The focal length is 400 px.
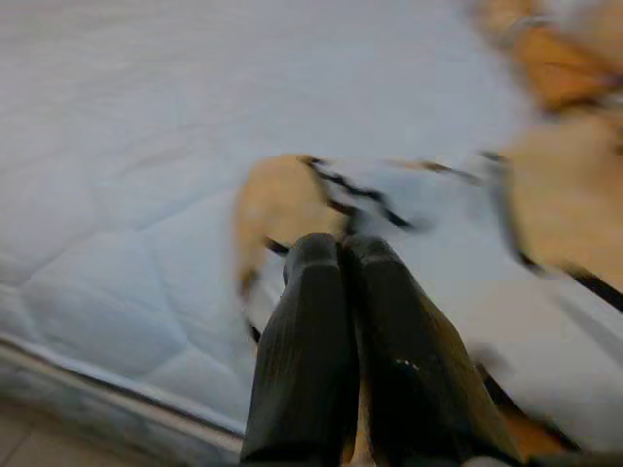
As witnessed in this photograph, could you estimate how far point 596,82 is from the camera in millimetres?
296

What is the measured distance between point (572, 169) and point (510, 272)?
3.31 inches

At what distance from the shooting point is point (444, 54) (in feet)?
1.373

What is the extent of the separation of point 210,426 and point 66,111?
340 millimetres

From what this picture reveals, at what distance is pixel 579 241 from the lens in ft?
0.651

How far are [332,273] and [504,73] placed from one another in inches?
15.30

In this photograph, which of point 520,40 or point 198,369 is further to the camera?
point 520,40

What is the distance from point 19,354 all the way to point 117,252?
0.127m

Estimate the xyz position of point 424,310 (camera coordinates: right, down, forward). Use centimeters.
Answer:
(1.9, 1.4, 6.7)

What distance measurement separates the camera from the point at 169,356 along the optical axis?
267 millimetres

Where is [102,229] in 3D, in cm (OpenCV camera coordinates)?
(-15.7, -0.1, 29.9)

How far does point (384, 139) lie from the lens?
331mm

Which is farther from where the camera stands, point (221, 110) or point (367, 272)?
point (221, 110)

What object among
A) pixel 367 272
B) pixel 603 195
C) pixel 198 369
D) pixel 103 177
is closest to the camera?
pixel 367 272

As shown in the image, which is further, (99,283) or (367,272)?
(99,283)

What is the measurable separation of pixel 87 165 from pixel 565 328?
35.9 centimetres

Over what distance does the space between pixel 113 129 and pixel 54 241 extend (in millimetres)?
127

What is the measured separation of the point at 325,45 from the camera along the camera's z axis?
46.0 centimetres

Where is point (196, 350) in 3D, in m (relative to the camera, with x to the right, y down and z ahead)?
(-0.075, 0.079, 0.261)

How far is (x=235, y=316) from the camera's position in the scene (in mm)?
256

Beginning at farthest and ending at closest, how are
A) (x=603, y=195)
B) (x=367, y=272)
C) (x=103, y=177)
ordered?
(x=103, y=177) > (x=603, y=195) > (x=367, y=272)

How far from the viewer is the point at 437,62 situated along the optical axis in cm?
40.9

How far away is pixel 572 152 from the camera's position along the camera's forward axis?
0.777 ft
